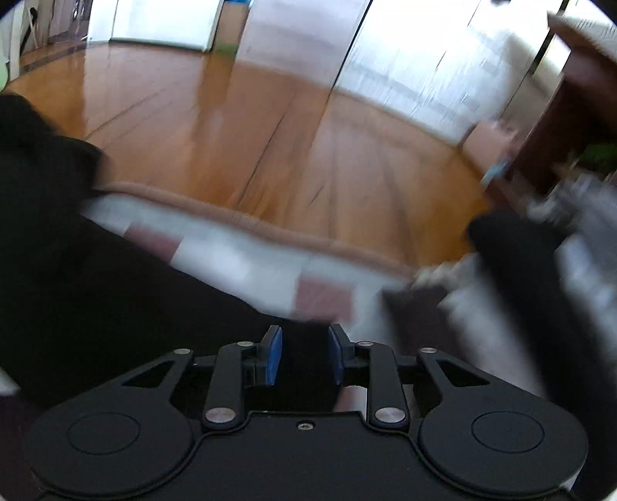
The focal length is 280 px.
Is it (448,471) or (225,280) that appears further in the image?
(225,280)

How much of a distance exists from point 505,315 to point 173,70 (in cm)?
106.3

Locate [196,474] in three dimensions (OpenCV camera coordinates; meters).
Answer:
(-0.020, 0.038, 0.040)

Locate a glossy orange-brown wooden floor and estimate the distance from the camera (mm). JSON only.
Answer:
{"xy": [239, 127], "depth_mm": 539}

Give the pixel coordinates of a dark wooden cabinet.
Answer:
(567, 100)

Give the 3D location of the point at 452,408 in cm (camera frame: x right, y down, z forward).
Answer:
(3.5, 3.4, 5.5)

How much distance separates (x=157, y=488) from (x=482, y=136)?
134.7cm

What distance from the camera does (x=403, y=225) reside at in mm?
481

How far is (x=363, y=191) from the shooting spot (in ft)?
1.681

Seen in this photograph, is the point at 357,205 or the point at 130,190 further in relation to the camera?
the point at 357,205

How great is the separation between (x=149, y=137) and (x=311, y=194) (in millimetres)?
316

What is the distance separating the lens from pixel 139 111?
0.484 m

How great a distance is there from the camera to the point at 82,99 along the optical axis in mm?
471

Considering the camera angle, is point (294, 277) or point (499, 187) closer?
point (294, 277)

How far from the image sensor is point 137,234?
11.43 inches

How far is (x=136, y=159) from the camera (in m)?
0.378

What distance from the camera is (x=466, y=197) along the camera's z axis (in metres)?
0.724

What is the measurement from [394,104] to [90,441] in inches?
52.10

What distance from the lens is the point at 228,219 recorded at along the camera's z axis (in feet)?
1.143
